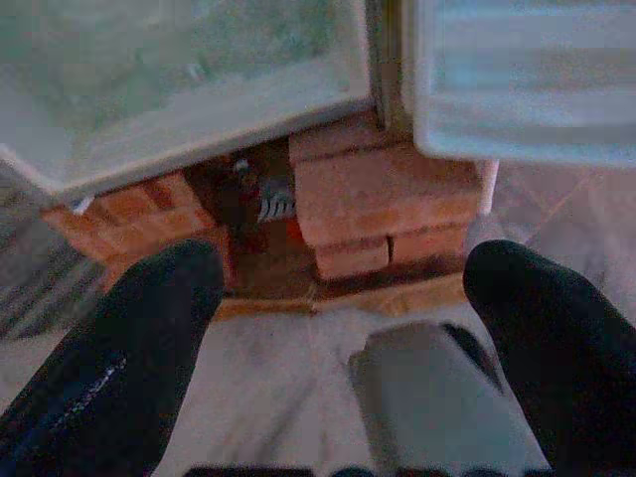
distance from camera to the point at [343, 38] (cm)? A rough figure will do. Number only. 44
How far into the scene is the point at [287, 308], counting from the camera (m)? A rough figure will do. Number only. 0.58
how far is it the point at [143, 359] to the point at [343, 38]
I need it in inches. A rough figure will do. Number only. 18
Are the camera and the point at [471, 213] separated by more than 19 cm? yes
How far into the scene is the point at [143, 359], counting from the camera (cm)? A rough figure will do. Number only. 6
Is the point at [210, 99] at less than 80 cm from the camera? yes
